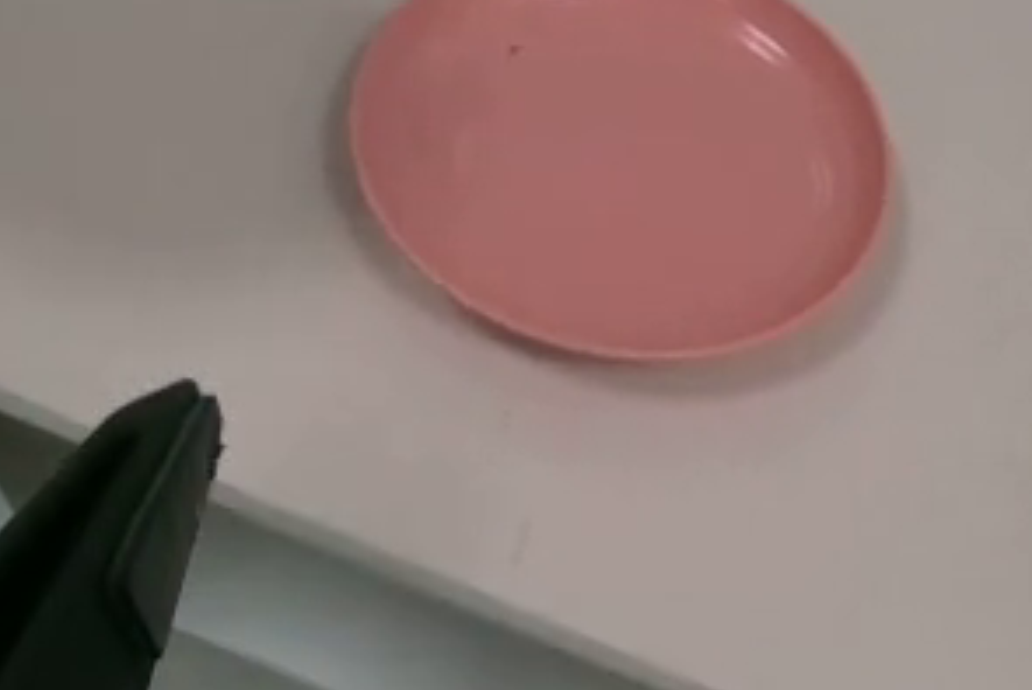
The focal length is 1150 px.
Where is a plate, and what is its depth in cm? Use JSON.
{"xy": [617, 141], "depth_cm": 37.1}
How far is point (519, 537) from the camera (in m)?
0.31
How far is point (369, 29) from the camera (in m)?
0.37
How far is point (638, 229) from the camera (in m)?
0.35
